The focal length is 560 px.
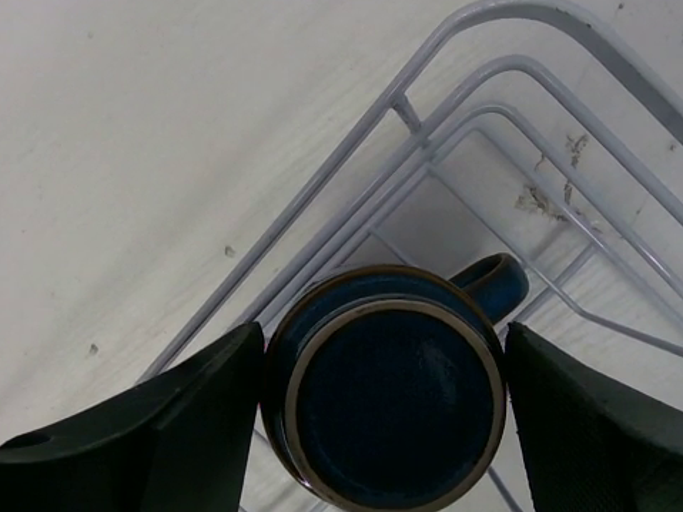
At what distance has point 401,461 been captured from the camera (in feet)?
0.421

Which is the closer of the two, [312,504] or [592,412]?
[592,412]

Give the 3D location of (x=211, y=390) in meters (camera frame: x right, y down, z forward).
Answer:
(-0.023, 0.024, 0.104)

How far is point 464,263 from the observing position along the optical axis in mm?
221

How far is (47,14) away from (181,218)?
0.093 m

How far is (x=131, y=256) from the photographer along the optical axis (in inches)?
9.39

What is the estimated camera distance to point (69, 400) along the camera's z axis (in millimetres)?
254

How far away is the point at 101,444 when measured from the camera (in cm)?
6.7

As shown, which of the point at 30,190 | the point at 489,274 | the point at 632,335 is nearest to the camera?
the point at 489,274

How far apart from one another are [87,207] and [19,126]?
0.042 meters

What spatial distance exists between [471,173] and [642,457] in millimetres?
157

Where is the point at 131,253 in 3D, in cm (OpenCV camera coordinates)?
(-8.6, -0.1, 23.8)

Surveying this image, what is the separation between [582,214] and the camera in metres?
0.211

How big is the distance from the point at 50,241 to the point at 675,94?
0.254 m

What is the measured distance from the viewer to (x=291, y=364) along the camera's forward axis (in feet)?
0.423

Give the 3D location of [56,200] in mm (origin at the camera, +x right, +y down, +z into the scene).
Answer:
(-117, -23, 239)

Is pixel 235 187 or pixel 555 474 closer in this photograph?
pixel 555 474

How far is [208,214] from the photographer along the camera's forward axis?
0.231 meters

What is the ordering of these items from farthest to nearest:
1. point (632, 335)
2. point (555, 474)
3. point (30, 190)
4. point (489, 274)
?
point (30, 190), point (632, 335), point (489, 274), point (555, 474)

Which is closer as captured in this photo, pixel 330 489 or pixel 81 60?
pixel 330 489

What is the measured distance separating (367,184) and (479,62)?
0.205 feet

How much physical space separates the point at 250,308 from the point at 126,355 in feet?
0.195

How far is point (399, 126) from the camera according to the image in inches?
8.43
